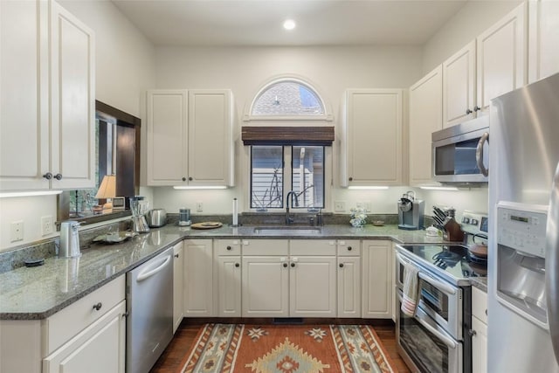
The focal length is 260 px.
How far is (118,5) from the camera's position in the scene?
236 cm

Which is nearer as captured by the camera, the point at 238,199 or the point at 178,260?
the point at 178,260

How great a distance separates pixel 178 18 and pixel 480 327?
10.9 ft

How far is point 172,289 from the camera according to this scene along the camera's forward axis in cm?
220

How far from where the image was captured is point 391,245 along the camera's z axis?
244cm

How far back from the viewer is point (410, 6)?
2.36 m

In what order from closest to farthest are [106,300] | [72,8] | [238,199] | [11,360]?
[11,360], [106,300], [72,8], [238,199]

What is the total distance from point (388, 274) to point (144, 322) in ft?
6.74

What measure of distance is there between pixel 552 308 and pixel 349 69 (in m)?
2.91

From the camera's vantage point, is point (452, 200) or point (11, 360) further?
point (452, 200)

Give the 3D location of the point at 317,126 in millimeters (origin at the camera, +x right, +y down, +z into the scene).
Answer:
(446, -708, 3045)

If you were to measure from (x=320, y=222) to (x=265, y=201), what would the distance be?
0.69m

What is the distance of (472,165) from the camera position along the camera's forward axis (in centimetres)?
163

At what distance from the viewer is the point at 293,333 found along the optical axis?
94.6 inches

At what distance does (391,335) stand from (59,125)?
2.96 metres

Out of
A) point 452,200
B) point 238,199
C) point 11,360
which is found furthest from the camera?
point 238,199

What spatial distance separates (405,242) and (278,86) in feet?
7.30

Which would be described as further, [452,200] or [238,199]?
[238,199]

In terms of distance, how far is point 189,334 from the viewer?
2400 mm

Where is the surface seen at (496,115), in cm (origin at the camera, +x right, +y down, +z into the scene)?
(92, -30, 110)

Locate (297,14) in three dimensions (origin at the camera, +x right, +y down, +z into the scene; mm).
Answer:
(170, -1635, 2465)

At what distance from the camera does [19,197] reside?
1514 mm

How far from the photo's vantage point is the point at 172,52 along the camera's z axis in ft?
10.1
